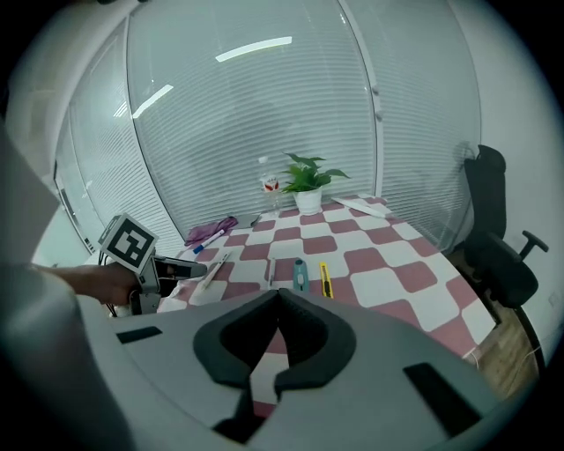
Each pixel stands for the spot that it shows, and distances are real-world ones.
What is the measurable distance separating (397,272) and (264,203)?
1.804ft

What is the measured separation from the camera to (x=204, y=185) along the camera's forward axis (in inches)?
22.76

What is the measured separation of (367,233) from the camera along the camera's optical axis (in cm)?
32.0

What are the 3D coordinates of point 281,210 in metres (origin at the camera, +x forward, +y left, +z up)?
(0.546, -0.005, 0.050)

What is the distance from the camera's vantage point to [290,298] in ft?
0.283

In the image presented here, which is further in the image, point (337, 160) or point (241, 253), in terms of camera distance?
point (337, 160)

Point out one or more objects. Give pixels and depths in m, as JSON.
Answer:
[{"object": "teal utility knife", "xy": [300, 275], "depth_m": 0.249}]

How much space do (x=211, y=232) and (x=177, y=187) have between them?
0.353 metres

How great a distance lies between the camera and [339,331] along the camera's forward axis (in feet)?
0.156

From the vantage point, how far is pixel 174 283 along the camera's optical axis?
0.189 meters

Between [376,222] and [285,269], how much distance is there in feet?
0.994

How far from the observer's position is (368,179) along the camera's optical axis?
53.2cm

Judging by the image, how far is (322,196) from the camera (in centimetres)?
58.3

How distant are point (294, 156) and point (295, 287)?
17.14 inches

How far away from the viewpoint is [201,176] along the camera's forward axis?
1.828 ft

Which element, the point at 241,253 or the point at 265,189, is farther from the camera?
the point at 265,189

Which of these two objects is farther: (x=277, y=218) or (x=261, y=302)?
(x=277, y=218)

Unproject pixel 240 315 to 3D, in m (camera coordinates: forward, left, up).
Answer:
(0.062, 0.022, -0.050)
